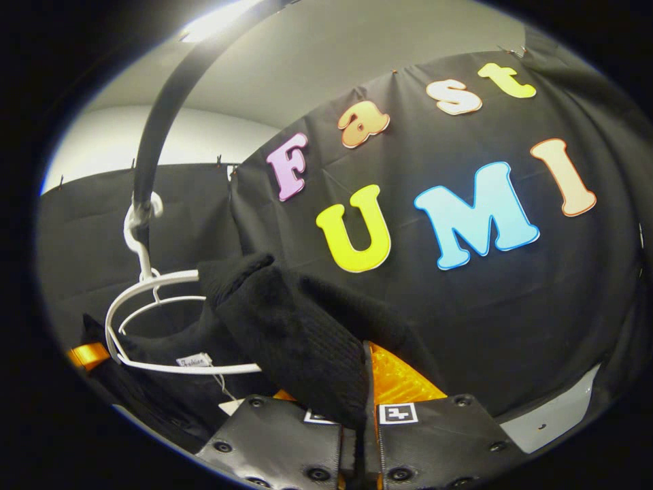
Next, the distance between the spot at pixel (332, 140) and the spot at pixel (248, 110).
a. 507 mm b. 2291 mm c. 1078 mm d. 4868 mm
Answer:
b. 2291 mm
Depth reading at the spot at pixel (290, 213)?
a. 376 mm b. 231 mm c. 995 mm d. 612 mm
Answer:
c. 995 mm
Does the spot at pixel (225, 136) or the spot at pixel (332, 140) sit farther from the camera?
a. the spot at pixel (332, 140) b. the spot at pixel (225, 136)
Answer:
b. the spot at pixel (225, 136)
